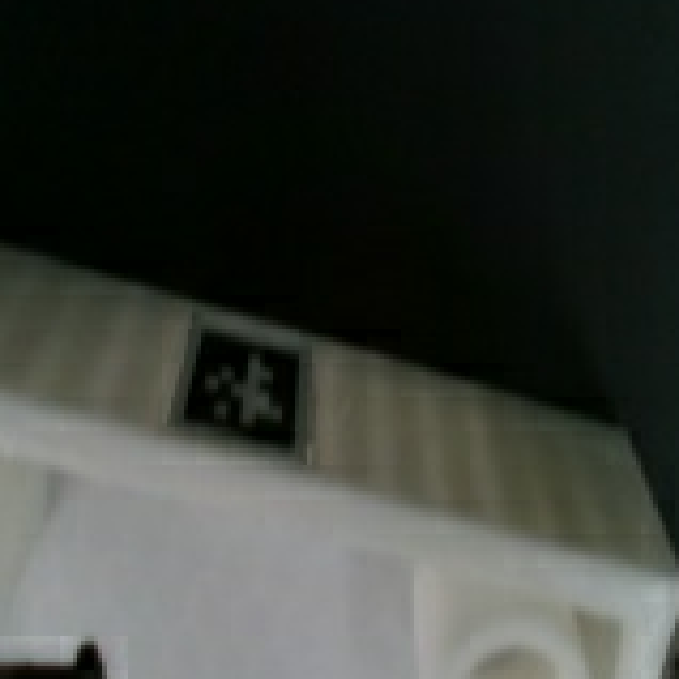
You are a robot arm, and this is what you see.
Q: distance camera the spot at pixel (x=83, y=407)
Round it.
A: 11 centimetres
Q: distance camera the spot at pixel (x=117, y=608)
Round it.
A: 16 centimetres
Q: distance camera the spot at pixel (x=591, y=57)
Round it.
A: 13 centimetres
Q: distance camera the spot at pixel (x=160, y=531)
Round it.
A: 15 centimetres
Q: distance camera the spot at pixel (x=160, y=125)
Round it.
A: 13 centimetres
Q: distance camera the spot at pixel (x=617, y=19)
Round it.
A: 13 centimetres
